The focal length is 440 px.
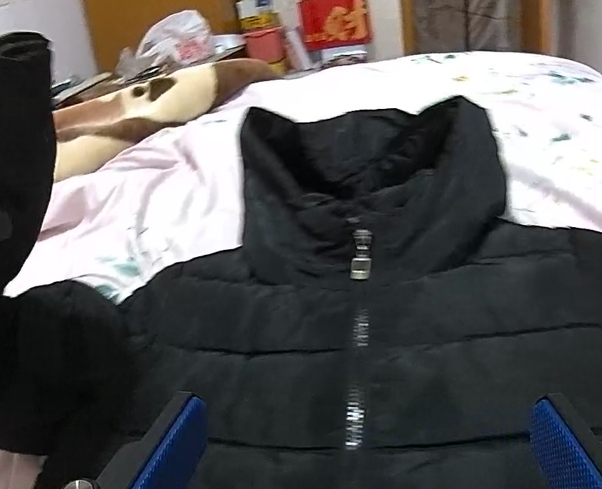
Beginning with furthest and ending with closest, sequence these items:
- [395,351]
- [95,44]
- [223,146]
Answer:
[95,44] > [223,146] > [395,351]

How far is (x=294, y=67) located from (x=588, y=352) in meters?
2.516

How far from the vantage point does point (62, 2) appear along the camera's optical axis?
1.880m

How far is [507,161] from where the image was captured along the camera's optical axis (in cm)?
47.7

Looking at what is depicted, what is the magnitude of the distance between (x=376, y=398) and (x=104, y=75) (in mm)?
1906

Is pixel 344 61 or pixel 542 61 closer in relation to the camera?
pixel 542 61

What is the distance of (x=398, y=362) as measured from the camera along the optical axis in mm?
267

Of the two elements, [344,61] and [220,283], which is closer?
[220,283]

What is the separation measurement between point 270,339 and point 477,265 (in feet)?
0.545

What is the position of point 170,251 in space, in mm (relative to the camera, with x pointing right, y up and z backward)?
(-152, -6, -495)

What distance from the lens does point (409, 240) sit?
0.359 metres

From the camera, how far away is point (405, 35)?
7.950 feet

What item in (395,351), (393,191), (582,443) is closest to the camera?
(582,443)

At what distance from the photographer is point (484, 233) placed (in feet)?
1.151

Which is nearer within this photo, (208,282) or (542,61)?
(208,282)

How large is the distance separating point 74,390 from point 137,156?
60.8 cm

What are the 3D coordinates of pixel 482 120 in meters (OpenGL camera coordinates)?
(0.171, 0.123, -0.385)

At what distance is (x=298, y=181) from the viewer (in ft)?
1.528

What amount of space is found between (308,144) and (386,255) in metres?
0.196

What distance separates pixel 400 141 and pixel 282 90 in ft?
2.001

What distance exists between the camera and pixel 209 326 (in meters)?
0.325

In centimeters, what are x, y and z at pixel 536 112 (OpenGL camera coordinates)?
(36.4, 21.9, -60.0)

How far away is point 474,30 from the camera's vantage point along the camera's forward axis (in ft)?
8.351
